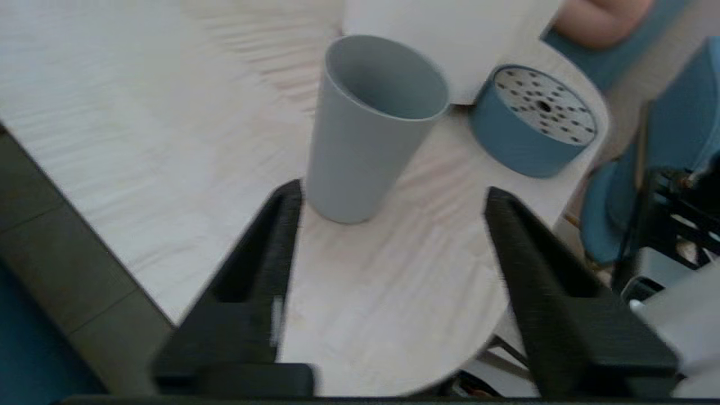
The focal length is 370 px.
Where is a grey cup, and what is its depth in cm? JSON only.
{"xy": [368, 129], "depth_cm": 20.9}
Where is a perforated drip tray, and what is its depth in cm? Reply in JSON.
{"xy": [534, 120], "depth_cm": 35.6}
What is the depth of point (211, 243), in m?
0.250
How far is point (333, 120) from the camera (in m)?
0.220
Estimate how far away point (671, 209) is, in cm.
49.5
